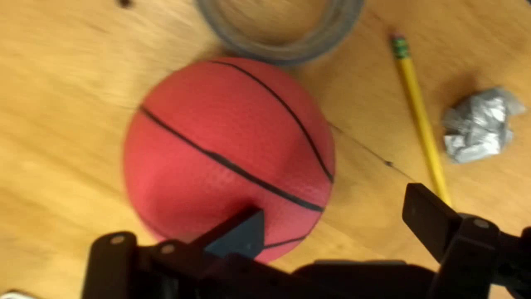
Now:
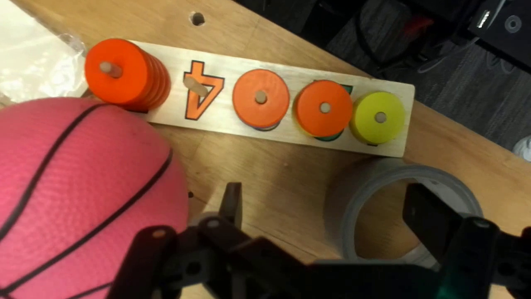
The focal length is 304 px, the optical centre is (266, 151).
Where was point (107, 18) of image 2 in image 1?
out of view
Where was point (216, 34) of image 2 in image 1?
out of view
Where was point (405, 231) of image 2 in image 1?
[298, 10]
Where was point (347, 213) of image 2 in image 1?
out of view
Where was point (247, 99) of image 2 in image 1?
out of view
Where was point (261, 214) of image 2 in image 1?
out of view
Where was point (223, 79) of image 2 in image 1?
out of view
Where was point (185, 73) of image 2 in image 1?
out of view
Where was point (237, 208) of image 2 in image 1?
on the gripper
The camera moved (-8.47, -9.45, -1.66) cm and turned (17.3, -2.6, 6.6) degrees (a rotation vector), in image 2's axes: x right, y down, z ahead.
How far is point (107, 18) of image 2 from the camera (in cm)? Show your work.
Same point in image 1: out of view, so can't triangulate
Depth ≈ 21.5 cm
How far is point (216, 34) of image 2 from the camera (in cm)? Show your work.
Same point in image 1: out of view, so can't triangulate
Depth ≈ 21.8 cm
